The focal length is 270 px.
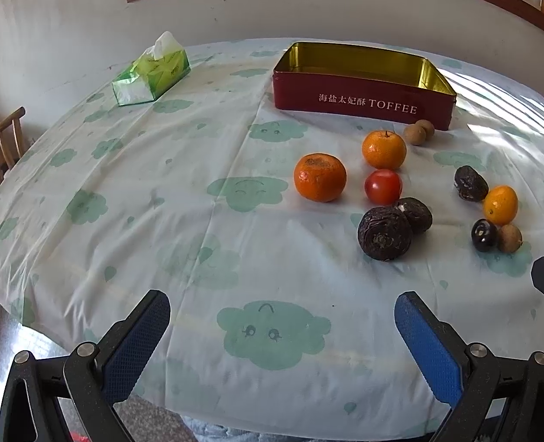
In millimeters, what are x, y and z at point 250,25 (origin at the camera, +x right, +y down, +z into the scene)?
(-71, -602, 662)

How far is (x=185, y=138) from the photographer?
0.298 m

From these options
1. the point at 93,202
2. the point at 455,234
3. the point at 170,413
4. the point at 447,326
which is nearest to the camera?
the point at 447,326

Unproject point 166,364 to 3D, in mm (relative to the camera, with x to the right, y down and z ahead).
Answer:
(-67, 92, 143)

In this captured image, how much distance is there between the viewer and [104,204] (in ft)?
0.780

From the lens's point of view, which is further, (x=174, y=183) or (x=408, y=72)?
(x=408, y=72)

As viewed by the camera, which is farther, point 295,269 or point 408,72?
point 408,72

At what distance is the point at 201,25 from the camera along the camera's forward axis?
678mm

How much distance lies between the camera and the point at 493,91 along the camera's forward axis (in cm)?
38.3

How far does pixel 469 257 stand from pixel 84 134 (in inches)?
21.53

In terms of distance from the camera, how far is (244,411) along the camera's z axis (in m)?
0.124

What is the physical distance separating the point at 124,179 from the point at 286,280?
211 mm

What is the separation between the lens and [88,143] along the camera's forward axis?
1.095 ft

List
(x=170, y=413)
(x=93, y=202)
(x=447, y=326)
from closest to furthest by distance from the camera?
(x=447, y=326), (x=170, y=413), (x=93, y=202)

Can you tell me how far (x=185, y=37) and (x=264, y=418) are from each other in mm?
991

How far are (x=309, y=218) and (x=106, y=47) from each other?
1.134 metres

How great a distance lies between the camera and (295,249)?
0.189m

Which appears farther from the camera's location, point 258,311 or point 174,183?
point 174,183

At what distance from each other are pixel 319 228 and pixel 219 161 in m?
0.127

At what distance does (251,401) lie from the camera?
0.419ft

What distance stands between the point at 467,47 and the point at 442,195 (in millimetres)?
746

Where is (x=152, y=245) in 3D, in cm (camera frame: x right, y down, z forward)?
(-9.8, 2.0, 20.1)

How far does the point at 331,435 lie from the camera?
0.365ft
